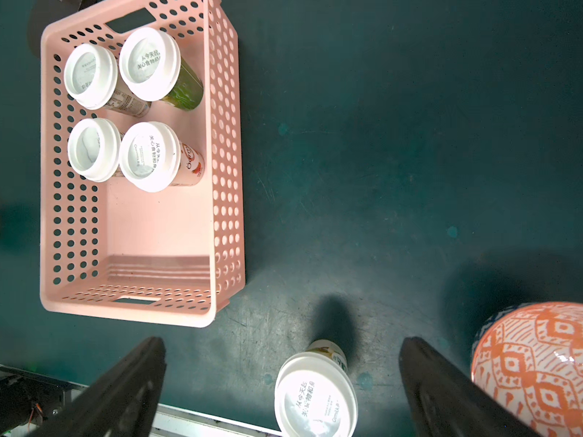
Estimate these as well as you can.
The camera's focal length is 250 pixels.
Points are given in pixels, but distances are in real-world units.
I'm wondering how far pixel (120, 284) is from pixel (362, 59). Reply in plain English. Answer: The actual distance between pixel (362, 59) and pixel (120, 284) is close to 42.2 cm.
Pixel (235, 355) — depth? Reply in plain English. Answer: Along the camera's viewing axis, pixel (235, 355) is 30.9 cm out.
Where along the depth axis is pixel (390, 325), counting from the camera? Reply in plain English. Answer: The picture puts pixel (390, 325) at a depth of 26.4 cm.
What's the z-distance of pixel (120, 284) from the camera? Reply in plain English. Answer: The estimated depth of pixel (120, 284) from the camera is 34.3 cm.
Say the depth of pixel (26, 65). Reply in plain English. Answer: Seen from the camera, pixel (26, 65) lies at a depth of 44.8 cm.
